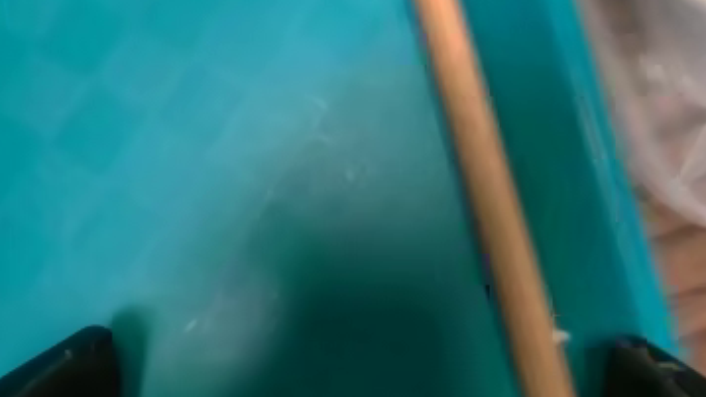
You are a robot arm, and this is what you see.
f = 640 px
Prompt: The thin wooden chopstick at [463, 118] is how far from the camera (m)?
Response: 0.109 m

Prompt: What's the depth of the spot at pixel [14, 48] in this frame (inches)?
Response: 4.4 in

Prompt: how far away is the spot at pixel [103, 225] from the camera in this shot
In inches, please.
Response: 4.3 in

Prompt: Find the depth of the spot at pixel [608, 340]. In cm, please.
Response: 9.9 cm

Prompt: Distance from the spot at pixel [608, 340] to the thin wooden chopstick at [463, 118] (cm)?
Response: 4.2 cm

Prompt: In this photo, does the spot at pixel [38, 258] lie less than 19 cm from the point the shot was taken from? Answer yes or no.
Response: Yes

